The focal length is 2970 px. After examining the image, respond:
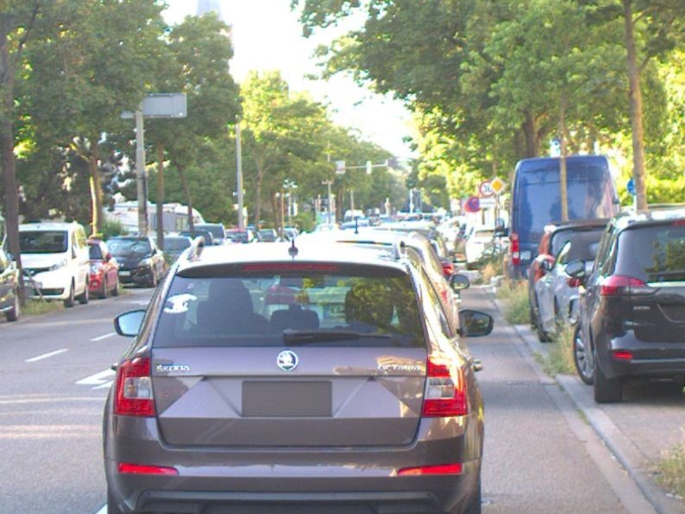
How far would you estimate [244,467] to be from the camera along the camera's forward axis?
41.2ft

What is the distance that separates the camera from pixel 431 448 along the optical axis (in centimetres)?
1260

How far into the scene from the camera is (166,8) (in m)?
74.0

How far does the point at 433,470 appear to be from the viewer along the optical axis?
1255 cm

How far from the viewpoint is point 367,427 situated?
12589mm

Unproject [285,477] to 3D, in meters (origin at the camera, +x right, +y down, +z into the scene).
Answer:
(-0.24, 0.92, 12.53)

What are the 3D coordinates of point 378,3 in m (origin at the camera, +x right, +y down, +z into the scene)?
(0.80, -5.49, 64.89)

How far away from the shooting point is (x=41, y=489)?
17345 mm

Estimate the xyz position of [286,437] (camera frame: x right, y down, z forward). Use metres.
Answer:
(-0.24, 0.76, 12.60)

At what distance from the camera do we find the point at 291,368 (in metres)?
12.6

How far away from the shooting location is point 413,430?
1263 cm

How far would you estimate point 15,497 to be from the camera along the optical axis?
55.2 ft

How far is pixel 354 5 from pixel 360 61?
13.5 m
